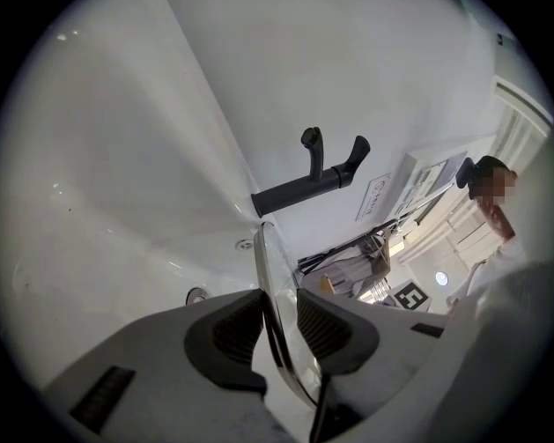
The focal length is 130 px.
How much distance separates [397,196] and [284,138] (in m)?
0.58

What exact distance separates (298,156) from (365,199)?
0.39 metres

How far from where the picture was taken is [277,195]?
219mm

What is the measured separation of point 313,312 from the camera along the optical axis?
73 mm

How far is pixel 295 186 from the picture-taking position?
217 mm

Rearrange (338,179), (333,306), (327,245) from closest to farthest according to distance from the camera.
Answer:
1. (333,306)
2. (338,179)
3. (327,245)

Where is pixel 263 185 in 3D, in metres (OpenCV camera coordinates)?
(-0.030, -0.082, 0.292)

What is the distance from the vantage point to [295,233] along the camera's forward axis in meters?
0.50

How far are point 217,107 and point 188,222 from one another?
0.16 meters

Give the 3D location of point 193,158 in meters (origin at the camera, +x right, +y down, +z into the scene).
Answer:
(-0.065, -0.049, 0.088)

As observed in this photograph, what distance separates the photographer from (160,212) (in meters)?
0.10

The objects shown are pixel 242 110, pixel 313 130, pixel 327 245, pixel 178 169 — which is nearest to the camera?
pixel 178 169

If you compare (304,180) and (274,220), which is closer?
(304,180)

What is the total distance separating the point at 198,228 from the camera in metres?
0.14

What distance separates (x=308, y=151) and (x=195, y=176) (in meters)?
0.24

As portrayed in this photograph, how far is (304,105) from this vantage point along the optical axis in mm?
187

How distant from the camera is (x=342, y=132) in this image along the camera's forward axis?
0.24 metres

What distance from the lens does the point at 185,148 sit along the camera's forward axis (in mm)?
78

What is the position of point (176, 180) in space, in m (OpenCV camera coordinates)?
(-0.083, -0.034, 0.092)

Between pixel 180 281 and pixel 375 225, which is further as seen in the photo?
pixel 375 225

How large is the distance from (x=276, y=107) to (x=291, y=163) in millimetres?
119

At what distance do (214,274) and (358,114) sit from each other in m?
0.44

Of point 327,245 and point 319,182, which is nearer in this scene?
point 319,182
